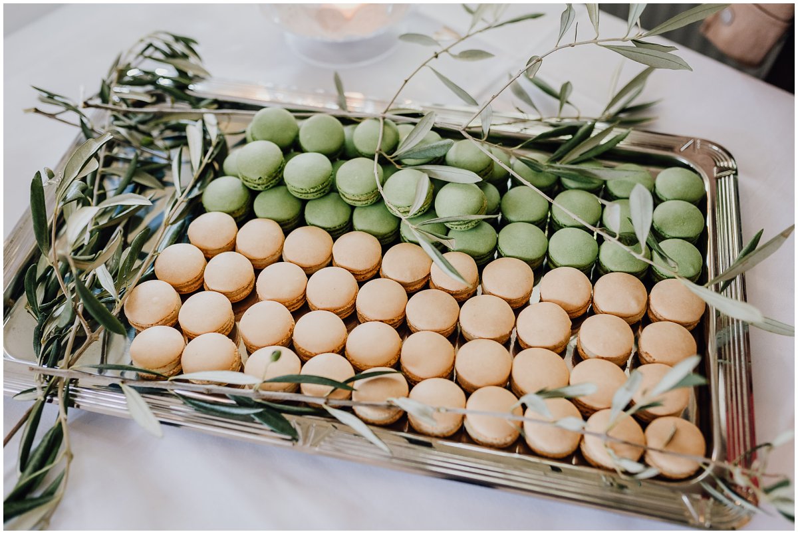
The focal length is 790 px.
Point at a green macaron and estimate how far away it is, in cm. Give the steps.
Pixel: (460, 204)
Edges: (435, 202), (487, 207)
Size in the image = sqrt((487 - 435)^2 + (207 - 202)^2) = 52 px
True size ≈ 4.4 cm
Depth = focal length * true size / size in the image = 790 * 4.4 / 52 = 66.8 cm
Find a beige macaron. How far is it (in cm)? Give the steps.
Pixel: (616, 431)
Edges: (582, 443), (643, 435)
Size in the image = sqrt((643 - 582)^2 + (443 - 435)^2) = 62 px
True size ≈ 4.5 cm
Depth = focal length * true size / size in the image = 790 * 4.5 / 62 = 57.3 cm
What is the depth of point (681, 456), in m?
0.55
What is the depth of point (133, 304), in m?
0.64
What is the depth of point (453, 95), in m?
0.89
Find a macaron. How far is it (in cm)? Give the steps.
Pixel: (551, 433)
Edges: (546, 457), (558, 398)
Size in the image = sqrt((558 - 546)^2 + (457 - 398)^2) = 60 px
True size ≈ 4.4 cm
Depth = focal length * true size / size in the image = 790 * 4.4 / 60 = 57.9 cm
